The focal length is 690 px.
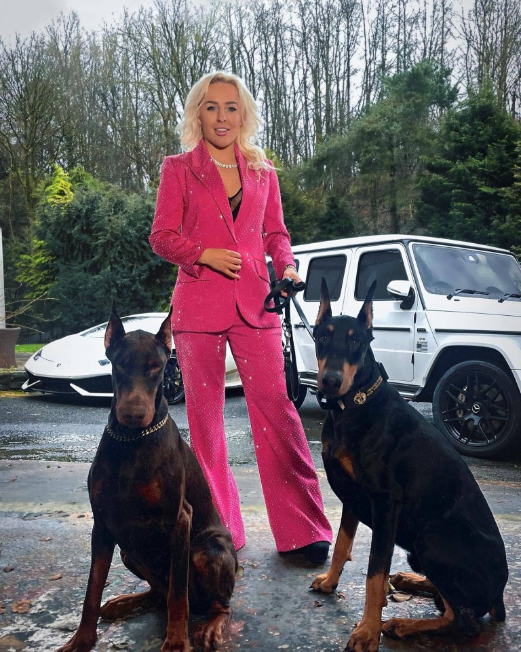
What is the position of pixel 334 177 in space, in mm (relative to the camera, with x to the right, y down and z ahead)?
(2623, -5234, 24297)

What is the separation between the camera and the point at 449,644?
2.54m

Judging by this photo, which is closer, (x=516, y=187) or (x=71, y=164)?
(x=516, y=187)

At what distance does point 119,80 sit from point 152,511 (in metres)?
26.4

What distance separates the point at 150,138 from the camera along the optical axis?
26.0 metres

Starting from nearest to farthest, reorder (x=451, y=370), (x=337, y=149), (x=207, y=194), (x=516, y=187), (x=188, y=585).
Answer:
(x=188, y=585), (x=207, y=194), (x=451, y=370), (x=516, y=187), (x=337, y=149)

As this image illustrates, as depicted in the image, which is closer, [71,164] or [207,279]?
[207,279]

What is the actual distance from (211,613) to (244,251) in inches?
65.8

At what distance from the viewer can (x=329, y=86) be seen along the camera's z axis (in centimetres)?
2670

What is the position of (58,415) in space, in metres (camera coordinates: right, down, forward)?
(-2.56, 1.14, 8.73)

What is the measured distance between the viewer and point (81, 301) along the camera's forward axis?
18312 mm

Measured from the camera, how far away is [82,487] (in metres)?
4.75

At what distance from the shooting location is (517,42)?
22234 millimetres

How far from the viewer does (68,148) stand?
25703mm

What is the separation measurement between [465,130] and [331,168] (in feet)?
23.9

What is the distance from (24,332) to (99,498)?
2088 cm

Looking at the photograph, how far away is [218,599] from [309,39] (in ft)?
88.0

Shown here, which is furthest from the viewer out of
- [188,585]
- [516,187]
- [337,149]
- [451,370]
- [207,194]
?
[337,149]

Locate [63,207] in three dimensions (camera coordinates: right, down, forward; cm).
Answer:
(-542, -325, 1891)

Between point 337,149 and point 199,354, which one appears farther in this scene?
point 337,149

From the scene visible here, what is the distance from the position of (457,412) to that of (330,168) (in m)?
18.6

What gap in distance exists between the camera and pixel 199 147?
3.41 meters

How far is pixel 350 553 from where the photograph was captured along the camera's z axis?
2.98 metres
